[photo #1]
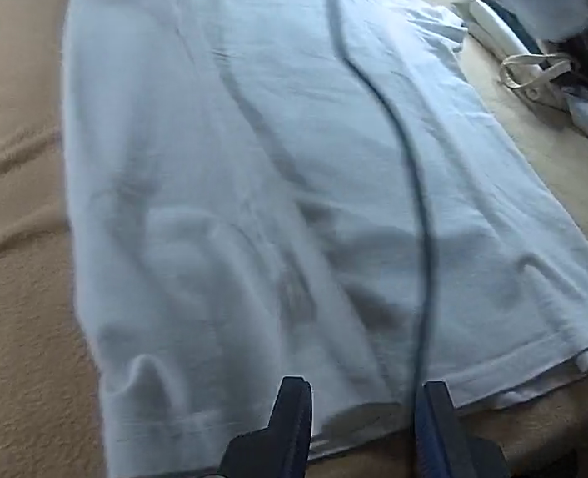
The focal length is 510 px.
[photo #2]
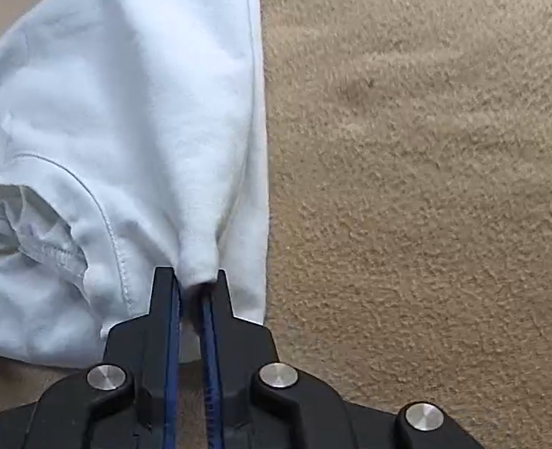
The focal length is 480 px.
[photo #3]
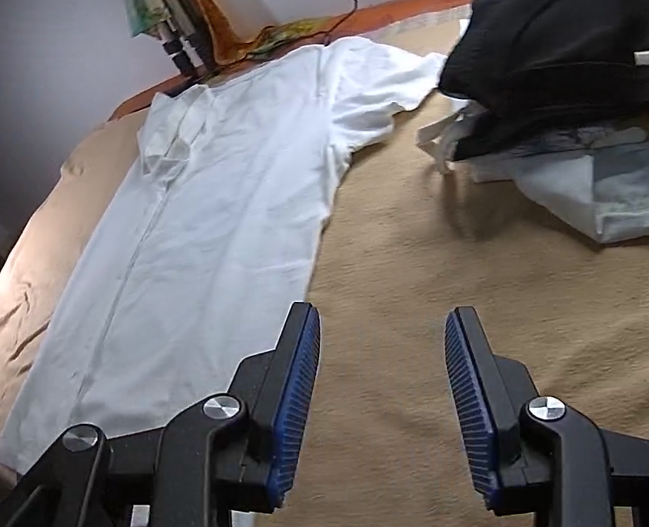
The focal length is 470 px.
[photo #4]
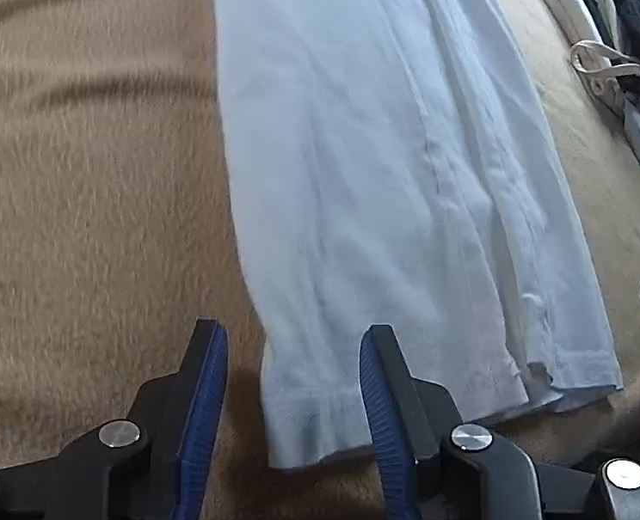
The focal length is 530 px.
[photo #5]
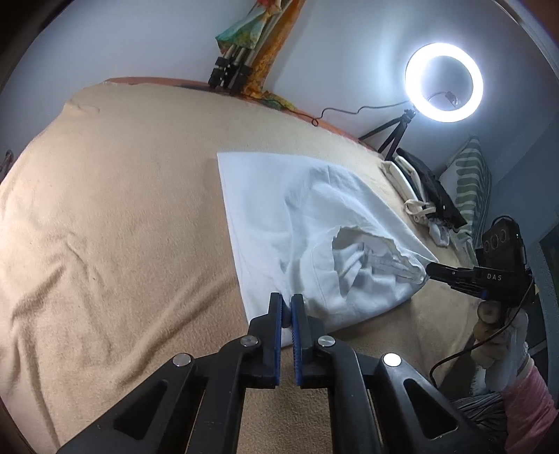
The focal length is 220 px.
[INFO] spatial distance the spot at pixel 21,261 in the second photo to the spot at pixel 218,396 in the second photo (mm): 141
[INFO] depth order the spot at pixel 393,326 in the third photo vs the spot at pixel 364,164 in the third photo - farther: spot at pixel 364,164 in the third photo
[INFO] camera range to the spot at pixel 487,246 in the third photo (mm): 286
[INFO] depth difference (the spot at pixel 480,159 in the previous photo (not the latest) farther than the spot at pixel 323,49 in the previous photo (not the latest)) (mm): 45
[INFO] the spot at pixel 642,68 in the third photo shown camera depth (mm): 207
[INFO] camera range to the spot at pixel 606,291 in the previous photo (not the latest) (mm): 302
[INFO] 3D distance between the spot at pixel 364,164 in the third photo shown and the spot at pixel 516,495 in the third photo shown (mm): 335
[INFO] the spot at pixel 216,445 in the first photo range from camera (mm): 164
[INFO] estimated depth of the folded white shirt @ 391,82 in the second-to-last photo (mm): 227
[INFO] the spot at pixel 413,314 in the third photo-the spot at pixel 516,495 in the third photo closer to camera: spot at pixel 516,495 in the third photo
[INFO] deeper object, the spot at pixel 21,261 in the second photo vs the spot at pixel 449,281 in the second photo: spot at pixel 21,261 in the second photo
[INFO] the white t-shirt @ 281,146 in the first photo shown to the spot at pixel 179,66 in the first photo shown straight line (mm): 89
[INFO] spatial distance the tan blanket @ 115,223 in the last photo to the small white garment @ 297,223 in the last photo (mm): 159
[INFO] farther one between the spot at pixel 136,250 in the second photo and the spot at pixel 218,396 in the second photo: spot at pixel 136,250 in the second photo
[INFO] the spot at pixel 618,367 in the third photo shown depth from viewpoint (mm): 208
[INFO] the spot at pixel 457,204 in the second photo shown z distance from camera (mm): 136
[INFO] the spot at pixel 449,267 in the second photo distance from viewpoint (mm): 133
